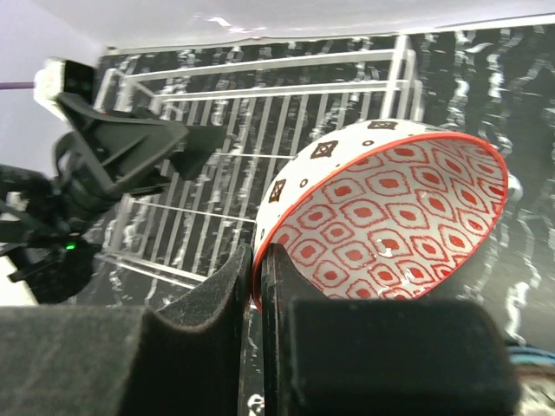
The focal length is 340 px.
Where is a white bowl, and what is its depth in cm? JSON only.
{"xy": [384, 204], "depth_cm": 18.7}
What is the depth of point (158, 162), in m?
0.288
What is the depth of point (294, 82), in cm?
49.3
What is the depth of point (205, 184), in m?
0.530
